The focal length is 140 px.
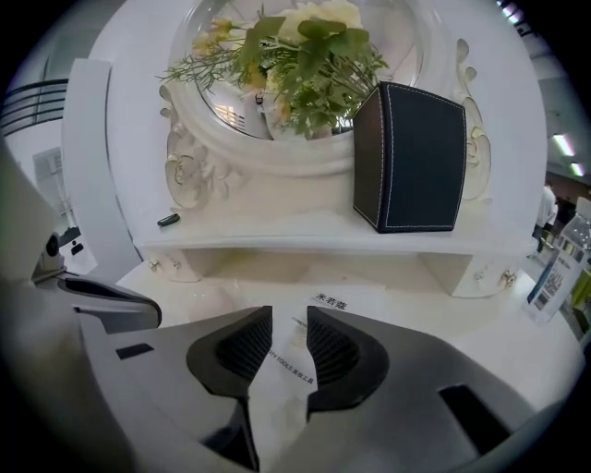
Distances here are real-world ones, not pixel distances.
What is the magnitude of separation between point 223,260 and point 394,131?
0.311m

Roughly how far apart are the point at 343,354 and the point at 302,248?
0.085 m

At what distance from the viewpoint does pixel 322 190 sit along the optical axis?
20.2cm

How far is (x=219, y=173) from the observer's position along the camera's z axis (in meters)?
0.228

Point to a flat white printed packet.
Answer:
[286,370]

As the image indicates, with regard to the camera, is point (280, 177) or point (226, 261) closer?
point (280, 177)

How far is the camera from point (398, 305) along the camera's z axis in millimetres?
134

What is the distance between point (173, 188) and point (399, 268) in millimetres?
484

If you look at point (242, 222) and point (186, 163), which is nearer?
point (242, 222)

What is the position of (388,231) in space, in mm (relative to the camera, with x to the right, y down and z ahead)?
(79, -6, 104)

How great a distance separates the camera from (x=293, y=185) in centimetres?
20.9

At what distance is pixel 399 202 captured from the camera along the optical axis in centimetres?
9.2

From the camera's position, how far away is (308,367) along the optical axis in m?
0.095

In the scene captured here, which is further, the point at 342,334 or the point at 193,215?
the point at 193,215

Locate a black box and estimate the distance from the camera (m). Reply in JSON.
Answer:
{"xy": [411, 156], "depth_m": 0.075}

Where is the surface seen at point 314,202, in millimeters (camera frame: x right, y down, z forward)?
(32, -55, 212)

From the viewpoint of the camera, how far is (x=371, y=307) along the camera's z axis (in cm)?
14.1

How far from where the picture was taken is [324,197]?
8.06 inches

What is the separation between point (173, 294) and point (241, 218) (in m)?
0.178
